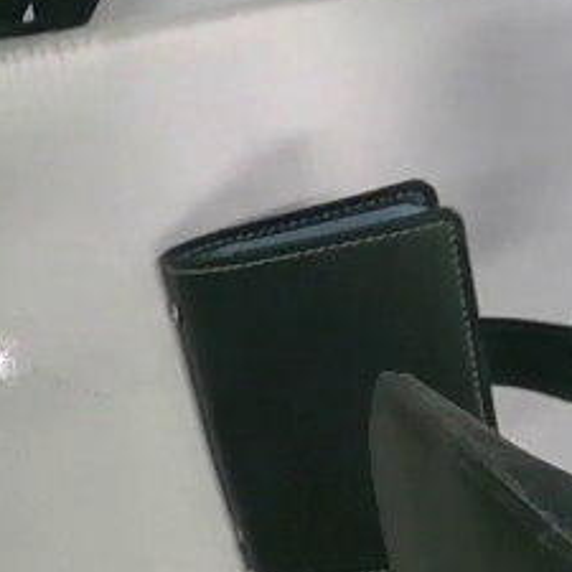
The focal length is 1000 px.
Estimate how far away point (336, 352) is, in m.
0.267
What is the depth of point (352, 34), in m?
0.312
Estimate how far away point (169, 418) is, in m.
0.272
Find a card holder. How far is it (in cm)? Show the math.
Location: (298, 306)
Edges: (207, 430), (482, 357)
Size in pixels = sqrt((482 - 207)^2 + (430 - 357)^2) = 285 px
Physical size: about 7.6 cm
Distance = focal length * physical size / size in pixels = 1000 * 7.6 / 285 = 26.7 cm
